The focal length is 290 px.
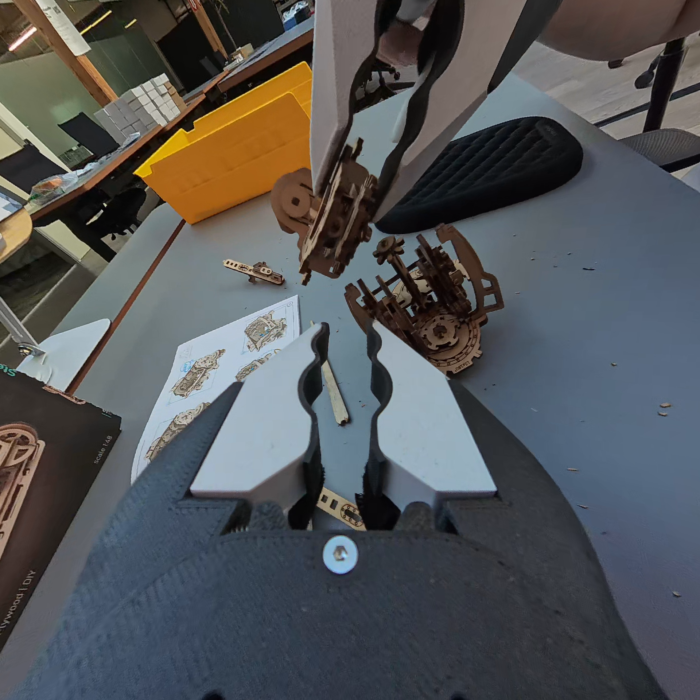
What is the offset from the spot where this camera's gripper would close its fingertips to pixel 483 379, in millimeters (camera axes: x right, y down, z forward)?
(79, 32, 19)

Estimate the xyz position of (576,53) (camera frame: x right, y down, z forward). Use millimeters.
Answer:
(195, -256, 254)

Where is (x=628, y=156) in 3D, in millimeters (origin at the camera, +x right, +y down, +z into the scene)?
(223, -155, 235)

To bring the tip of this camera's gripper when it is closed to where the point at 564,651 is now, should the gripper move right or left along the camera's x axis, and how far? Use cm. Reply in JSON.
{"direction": "right", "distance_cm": 3.0}

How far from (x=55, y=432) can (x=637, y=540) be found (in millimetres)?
345

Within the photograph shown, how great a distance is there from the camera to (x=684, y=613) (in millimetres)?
99

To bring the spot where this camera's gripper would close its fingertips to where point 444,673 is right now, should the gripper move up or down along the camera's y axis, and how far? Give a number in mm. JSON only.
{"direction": "down", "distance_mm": 57}

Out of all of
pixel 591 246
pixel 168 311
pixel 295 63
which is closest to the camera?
pixel 591 246

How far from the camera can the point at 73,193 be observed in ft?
5.517

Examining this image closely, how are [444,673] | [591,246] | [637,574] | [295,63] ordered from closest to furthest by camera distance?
[444,673] → [637,574] → [591,246] → [295,63]

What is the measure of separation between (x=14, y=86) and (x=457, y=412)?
650.0 centimetres

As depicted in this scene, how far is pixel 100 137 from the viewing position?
116.86 inches

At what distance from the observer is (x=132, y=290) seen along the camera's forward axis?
45.2 centimetres

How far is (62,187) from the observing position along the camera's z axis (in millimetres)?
1836

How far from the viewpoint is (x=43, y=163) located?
7.427 ft

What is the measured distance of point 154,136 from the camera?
223.4 centimetres

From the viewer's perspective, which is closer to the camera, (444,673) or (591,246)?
(444,673)

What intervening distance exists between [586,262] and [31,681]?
0.888ft

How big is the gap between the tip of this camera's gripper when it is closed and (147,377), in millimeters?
253

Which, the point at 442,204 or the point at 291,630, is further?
the point at 442,204

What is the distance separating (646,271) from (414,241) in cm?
16.1

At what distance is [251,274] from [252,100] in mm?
451

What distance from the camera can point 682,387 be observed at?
0.135 meters

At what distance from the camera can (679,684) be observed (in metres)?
0.091

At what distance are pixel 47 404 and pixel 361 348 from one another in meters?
0.235

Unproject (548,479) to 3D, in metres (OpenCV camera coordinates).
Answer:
(0.045, 0.029, 0.066)

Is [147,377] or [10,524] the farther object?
[147,377]
